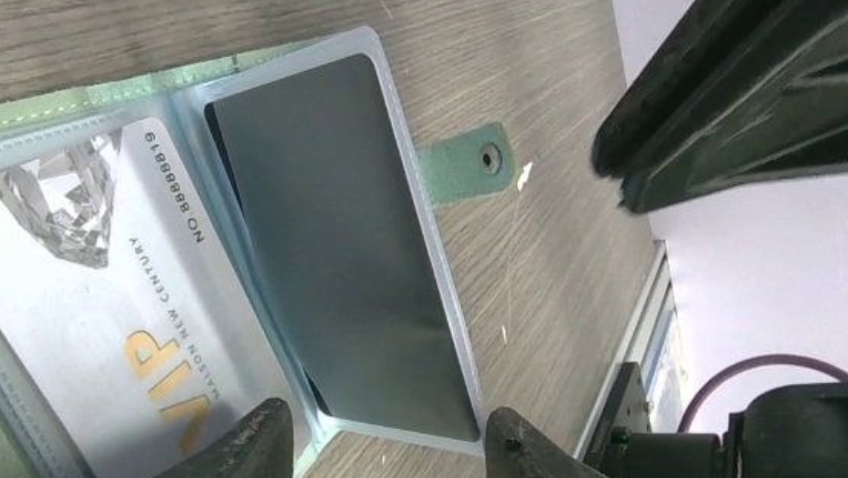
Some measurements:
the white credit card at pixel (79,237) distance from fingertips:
0.073m.
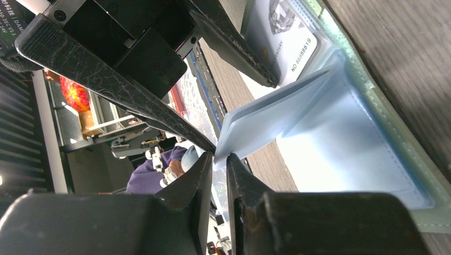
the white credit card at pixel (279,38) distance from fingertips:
0.082m.
